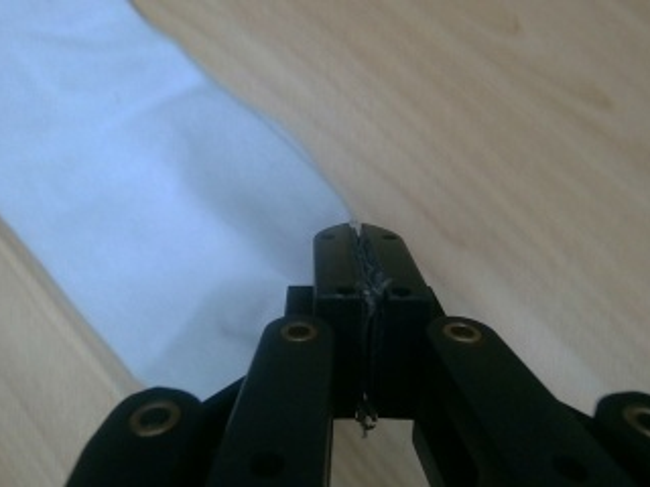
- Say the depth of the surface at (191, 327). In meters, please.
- Depth: 0.140 m.
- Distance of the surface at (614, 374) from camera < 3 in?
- No.
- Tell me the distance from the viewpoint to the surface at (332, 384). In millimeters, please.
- I'd say 65 mm.
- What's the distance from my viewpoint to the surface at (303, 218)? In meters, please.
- That's 0.155 m.
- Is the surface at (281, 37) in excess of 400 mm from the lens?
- No.
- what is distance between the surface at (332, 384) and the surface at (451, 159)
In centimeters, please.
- I get 12.6 cm.
